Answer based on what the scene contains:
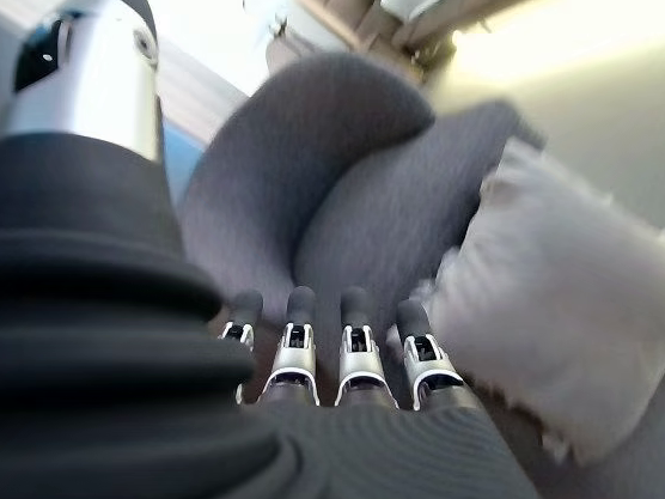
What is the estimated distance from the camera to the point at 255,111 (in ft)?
3.664

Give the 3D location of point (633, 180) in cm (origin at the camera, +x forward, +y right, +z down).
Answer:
(85.5, 65.2, -15.5)

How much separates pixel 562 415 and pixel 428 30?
174.7 centimetres

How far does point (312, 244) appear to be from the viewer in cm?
102.4

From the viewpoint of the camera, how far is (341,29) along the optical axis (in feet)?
7.058

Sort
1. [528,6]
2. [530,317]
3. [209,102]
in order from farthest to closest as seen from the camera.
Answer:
[209,102]
[528,6]
[530,317]

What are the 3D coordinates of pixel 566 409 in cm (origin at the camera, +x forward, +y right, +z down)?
(61.8, 35.2, 24.1)

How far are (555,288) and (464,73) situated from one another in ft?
4.840

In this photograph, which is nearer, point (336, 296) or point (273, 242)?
point (336, 296)

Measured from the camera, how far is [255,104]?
1.112 meters

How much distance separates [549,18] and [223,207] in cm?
136.4

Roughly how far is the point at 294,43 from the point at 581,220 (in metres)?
1.958

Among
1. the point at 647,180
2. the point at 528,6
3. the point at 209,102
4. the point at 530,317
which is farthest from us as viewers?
the point at 209,102

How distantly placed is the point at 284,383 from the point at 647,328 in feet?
2.273

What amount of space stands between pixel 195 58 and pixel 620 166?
189.4cm

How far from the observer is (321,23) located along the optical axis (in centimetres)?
213.9

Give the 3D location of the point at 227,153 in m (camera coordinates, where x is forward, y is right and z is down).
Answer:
(1.144, -0.336, -0.304)

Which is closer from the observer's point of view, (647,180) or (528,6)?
(647,180)

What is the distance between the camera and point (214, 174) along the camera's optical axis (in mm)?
1131

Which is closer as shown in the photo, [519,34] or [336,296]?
[336,296]

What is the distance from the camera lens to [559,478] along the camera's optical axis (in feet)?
2.262

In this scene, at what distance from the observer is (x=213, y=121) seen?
1.987 m

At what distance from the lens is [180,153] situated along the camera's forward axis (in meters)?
1.174
